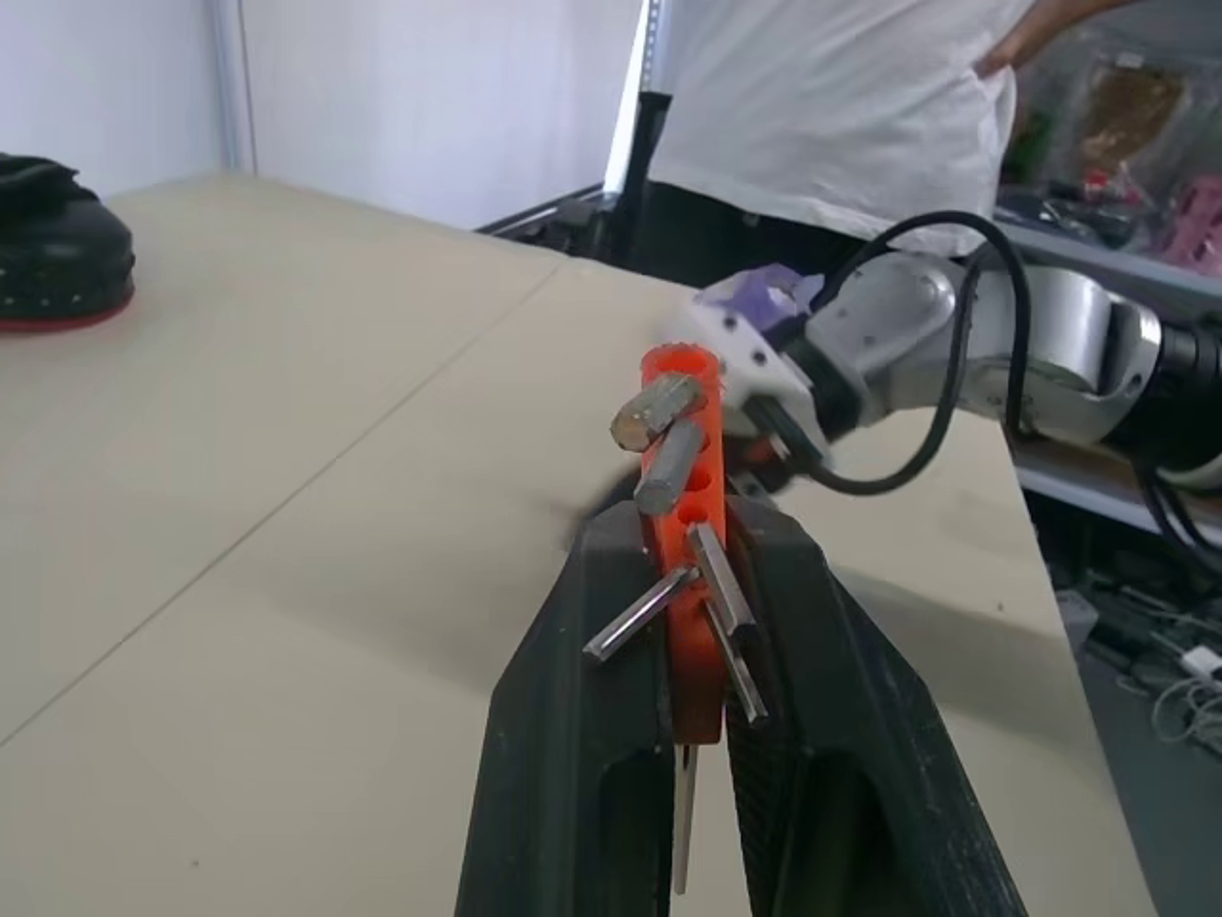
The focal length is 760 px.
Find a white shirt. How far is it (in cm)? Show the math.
Location: (783, 138)
Endpoints: (667, 119), (1012, 119)
Span in the image = 1012 - 667 = 345 px
True span ~ 40.1 cm
Distance = focal length * true span / span in the image = 760 * 40.1 / 345 = 88.3 cm
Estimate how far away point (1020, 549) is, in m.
0.421
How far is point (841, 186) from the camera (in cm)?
87.1
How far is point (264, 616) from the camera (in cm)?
30.1
